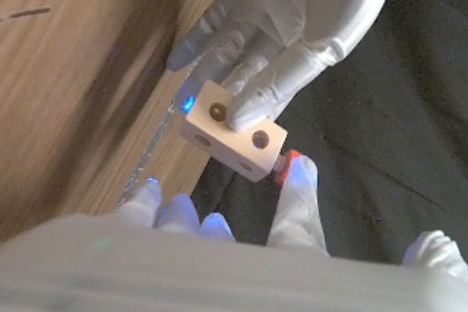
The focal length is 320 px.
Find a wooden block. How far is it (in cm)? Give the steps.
Location: (247, 148)
Opposite edges: (193, 106), (275, 160)
Apparent size = √((275 - 193)² + (160 - 106)²) = 98 px
True size ≈ 6.1 cm
Distance from the camera = focal length × true size / apparent size = 320 × 6.1 / 98 = 19.9 cm
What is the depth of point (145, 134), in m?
0.321
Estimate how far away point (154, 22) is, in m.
0.251
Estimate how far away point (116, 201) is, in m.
0.325
